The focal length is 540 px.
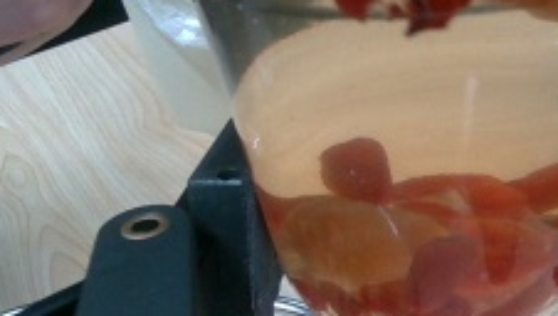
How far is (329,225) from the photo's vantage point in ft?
0.239

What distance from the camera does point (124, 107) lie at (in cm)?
48.8

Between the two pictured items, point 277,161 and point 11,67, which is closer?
point 277,161

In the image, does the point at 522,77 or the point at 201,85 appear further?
the point at 201,85

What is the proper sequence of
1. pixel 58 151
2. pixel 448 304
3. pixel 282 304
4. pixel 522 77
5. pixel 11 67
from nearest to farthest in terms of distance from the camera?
pixel 522 77 → pixel 448 304 → pixel 282 304 → pixel 58 151 → pixel 11 67

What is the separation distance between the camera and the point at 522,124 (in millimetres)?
58

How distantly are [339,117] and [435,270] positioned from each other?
0.027 m

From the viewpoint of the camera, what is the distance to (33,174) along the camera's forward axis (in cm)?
43.8

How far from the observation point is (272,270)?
0.088m

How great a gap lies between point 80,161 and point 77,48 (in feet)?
0.625

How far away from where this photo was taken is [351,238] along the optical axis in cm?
7.3

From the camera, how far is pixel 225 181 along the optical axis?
7.7cm

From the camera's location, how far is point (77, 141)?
460 mm

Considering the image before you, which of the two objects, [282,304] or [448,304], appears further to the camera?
[282,304]

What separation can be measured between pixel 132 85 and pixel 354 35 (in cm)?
48.4

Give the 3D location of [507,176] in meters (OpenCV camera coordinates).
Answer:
(0.028, 0.002, 0.063)

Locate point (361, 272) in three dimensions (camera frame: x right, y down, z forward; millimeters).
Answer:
(12, 16, 76)

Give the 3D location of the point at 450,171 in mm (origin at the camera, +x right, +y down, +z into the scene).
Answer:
(21, 2, 63)

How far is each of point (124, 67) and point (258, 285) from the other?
1.606ft

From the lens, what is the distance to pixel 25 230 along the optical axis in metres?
0.395

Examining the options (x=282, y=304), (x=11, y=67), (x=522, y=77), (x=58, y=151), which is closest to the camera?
(x=522, y=77)

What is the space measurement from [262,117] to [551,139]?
35 millimetres
